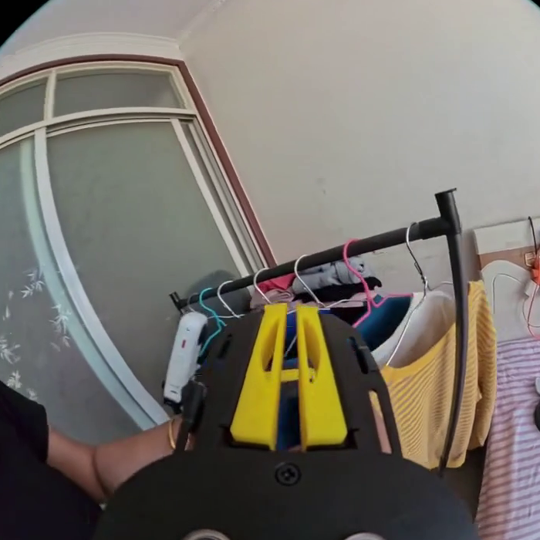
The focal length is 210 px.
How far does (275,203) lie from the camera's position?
1.393m

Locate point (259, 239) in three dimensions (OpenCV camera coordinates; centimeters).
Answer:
(-7.3, -21.2, 149.6)

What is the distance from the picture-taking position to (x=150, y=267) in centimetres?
101.5

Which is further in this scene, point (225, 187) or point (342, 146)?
point (225, 187)

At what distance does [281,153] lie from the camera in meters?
1.248

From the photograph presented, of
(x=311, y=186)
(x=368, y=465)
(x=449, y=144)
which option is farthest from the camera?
(x=311, y=186)

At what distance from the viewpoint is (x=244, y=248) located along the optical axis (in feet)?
4.875

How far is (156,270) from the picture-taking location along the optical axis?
1038 mm

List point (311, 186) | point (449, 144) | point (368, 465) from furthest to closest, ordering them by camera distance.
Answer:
point (311, 186) → point (449, 144) → point (368, 465)

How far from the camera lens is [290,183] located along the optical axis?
129.5 centimetres

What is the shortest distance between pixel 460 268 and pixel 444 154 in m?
1.026

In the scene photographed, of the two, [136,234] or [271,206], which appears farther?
[271,206]

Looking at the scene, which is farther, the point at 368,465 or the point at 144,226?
the point at 144,226

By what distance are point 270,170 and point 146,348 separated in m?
1.231

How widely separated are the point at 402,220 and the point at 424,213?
137 mm

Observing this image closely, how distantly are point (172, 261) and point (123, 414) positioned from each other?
0.806 metres

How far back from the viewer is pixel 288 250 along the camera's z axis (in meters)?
1.484

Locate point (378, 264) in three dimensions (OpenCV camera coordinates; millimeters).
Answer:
(663, -52, 1227)

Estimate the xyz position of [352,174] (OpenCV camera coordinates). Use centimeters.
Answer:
(44.7, -55.0, 111.5)

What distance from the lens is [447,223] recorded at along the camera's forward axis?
9.72 inches

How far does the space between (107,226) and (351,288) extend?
1.220 m

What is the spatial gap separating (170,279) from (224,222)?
53.8cm

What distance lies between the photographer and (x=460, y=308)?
263 millimetres
